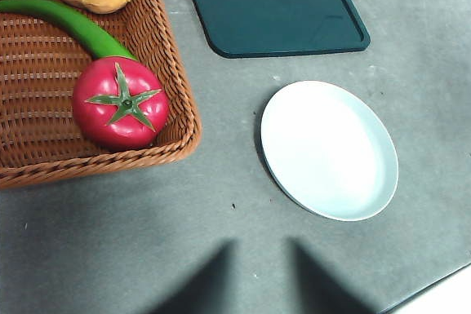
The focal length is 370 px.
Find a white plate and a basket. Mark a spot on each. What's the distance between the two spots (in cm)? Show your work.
White plate: at (330, 148), depth ≈ 46.0 cm
Basket: at (171, 60), depth ≈ 35.3 cm
Difference in the image plane ≈ 18.9 cm
Depth difference = 46.0 - 35.3 = 10.7 cm
Total distance = √(difference in the image plane² + depth difference²) = √(18.9² + 10.7²) = 21.7 cm
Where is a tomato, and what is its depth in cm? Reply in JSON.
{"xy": [120, 103], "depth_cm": 29.9}
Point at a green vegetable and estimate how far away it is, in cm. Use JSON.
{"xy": [73, 24], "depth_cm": 35.9}
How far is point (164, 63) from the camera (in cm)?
35.8
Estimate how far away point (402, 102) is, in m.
0.560
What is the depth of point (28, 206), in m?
0.311
